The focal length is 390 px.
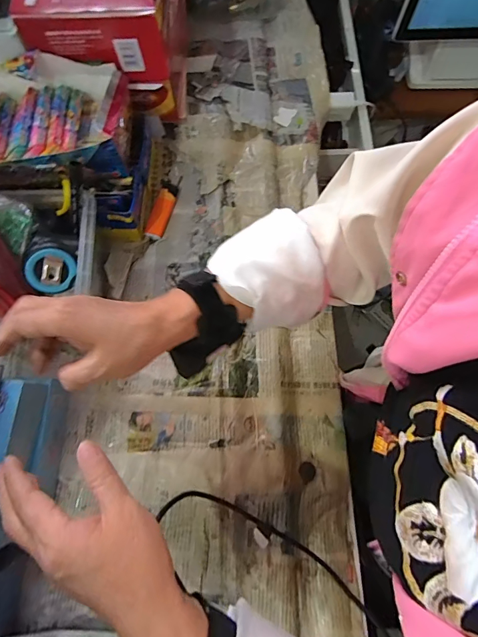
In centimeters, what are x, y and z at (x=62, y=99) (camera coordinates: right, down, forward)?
(-20.5, -25.4, 40.0)

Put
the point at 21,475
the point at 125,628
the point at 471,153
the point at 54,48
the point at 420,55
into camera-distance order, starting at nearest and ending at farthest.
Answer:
the point at 471,153 < the point at 125,628 < the point at 21,475 < the point at 54,48 < the point at 420,55

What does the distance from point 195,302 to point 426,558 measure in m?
0.22

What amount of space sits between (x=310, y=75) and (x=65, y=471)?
26.80 inches

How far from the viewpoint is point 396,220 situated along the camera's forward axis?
29.0 centimetres

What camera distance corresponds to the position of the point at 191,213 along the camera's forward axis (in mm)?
528

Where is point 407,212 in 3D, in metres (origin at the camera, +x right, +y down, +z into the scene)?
(0.105, -0.070, 0.246)

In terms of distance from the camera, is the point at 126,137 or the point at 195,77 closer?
the point at 126,137

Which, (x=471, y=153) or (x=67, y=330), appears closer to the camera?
(x=471, y=153)

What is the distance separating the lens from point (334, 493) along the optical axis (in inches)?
19.81

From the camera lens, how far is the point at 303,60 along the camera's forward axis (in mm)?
613

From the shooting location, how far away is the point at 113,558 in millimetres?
259

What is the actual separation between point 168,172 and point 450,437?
0.47 metres

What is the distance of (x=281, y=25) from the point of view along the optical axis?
0.63m

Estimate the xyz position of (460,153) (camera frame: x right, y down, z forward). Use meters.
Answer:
(0.127, -0.097, 0.221)

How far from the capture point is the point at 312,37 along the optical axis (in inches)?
24.41

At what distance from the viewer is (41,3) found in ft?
1.08

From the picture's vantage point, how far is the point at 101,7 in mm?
327

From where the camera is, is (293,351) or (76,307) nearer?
(76,307)

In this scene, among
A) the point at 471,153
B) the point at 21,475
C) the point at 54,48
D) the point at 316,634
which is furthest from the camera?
the point at 316,634

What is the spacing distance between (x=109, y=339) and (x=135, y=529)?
0.12m

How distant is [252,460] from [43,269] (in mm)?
319

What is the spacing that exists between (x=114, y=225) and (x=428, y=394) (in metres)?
0.38
